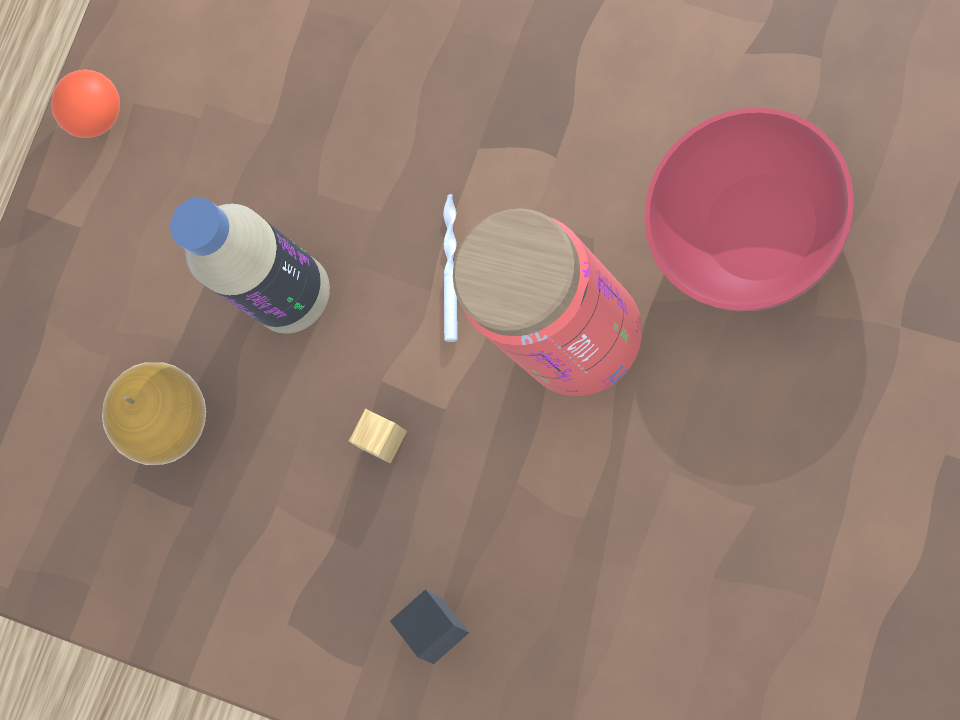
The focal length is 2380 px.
what is distance of point [773, 535] to the camera
Answer in a sentence.
Its depth is about 131 centimeters.
Tell me the distance from the viewpoint to the bottle at [251, 264]. Tell me briefly.
Close to 134 centimeters.
How far is the bowl at [749, 209] located from point [773, 535]? Tell me briefly.
Just about 19 centimeters.
Along the viewing direction, how far away is the ball at [85, 103]? Answer in a sentence.
The camera is 148 centimeters from the ball at [85, 103].
